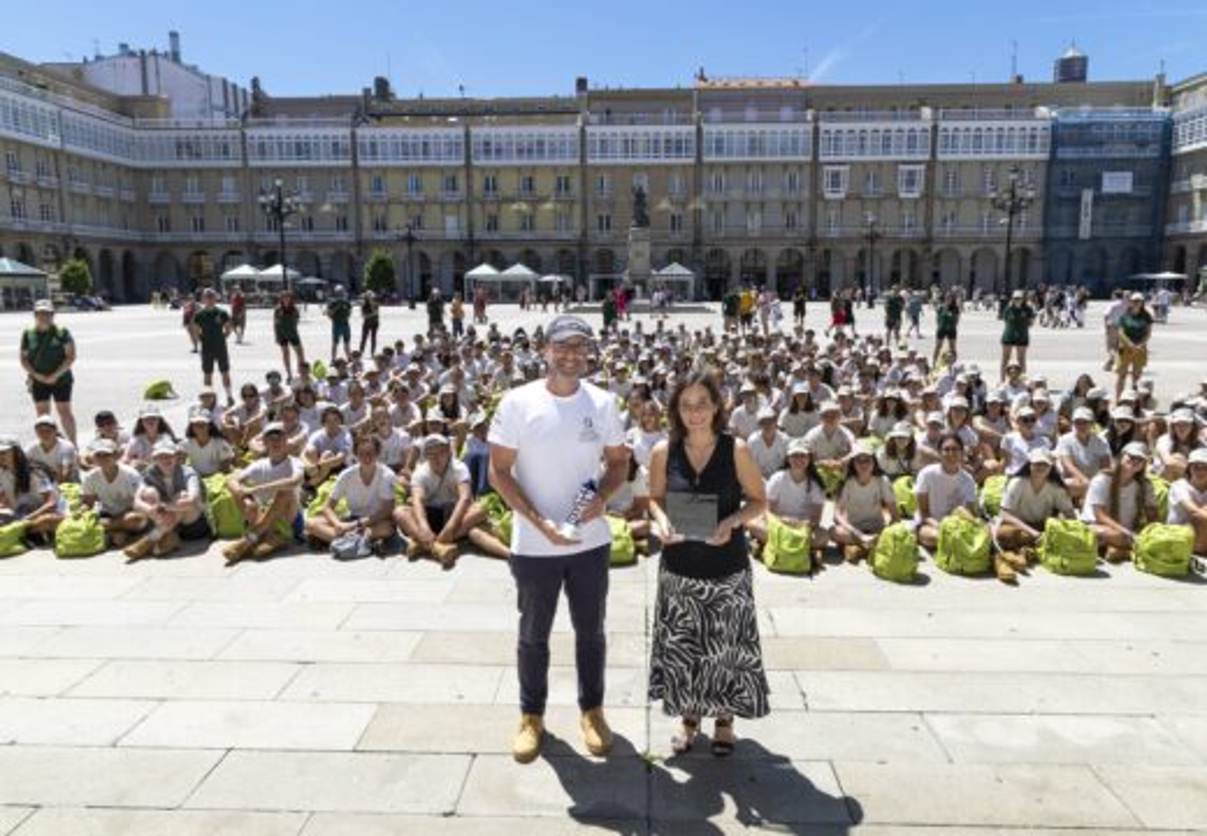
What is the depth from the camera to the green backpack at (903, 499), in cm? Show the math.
Edge pixels: (902, 475), (905, 518)
True size parallel to the image plane ≈ 39.7 cm
Size in the image = √((905 − 902)² + (518 − 475)²) = 43 px
Focal length ≈ 930 px
Distance = focal length × true size ÷ size in the image = 930 × 39.7 ÷ 43 = 858.6 cm
